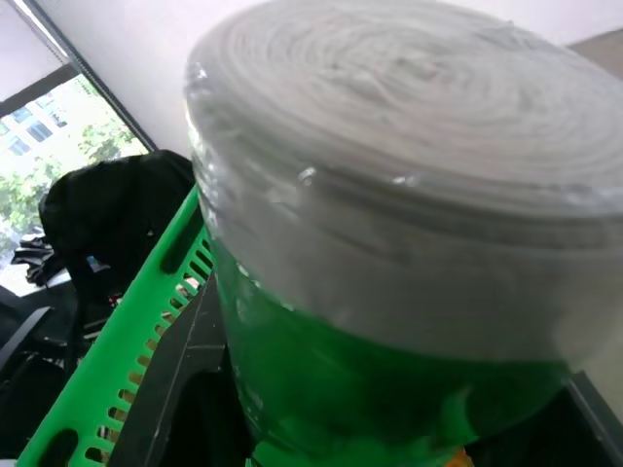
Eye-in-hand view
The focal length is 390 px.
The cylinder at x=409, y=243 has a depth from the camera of 5 cm.
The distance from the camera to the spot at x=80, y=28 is 88 cm.
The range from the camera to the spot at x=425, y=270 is 5 cm.
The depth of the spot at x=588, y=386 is 6 cm.
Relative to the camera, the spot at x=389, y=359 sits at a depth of 5 cm.
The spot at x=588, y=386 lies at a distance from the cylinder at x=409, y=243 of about 5 cm.
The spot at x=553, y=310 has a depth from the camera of 5 cm.
